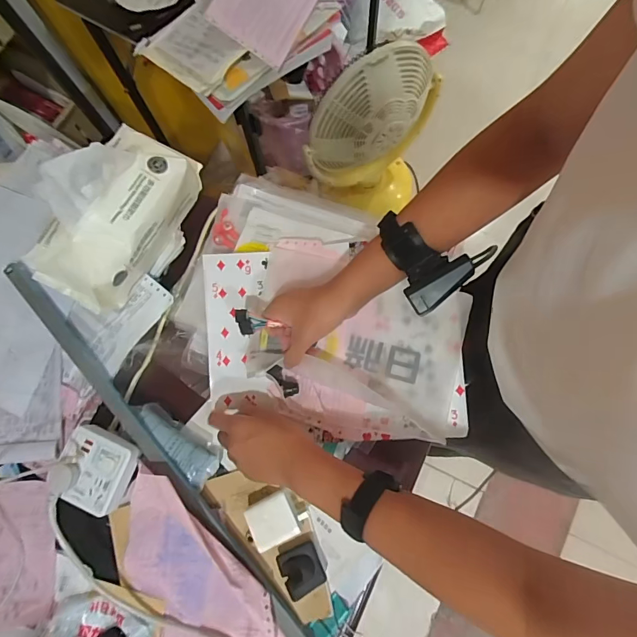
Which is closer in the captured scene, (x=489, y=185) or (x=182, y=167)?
(x=489, y=185)

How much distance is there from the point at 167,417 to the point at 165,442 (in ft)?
0.125

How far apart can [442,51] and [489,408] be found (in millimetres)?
1628

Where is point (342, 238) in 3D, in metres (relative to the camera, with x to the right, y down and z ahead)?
(0.032, -0.105, 0.529)

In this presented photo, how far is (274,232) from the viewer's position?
0.545 metres

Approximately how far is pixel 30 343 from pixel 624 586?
69.5 centimetres

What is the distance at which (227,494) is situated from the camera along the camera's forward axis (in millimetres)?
528

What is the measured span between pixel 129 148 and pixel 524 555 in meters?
0.589

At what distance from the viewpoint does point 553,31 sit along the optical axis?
156.3cm

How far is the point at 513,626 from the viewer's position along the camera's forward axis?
10.82 inches

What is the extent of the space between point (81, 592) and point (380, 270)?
1.795 ft

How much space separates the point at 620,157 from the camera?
0.222 metres

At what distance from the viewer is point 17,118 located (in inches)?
33.63

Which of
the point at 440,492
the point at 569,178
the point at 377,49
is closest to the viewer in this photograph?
the point at 569,178

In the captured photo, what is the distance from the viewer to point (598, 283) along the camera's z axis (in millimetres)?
243

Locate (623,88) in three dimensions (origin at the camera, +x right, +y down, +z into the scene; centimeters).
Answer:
(16.5, -12.5, 22.0)

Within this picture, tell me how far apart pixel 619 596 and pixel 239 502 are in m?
0.404

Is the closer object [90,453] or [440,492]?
[90,453]

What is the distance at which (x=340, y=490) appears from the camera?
0.379 metres

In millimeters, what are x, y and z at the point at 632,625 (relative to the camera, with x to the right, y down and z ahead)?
(184, 180, 238)

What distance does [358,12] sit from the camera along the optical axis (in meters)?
1.456

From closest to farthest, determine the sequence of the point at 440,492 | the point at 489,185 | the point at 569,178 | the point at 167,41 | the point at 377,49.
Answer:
the point at 569,178
the point at 489,185
the point at 167,41
the point at 377,49
the point at 440,492

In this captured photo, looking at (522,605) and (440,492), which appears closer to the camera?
(522,605)
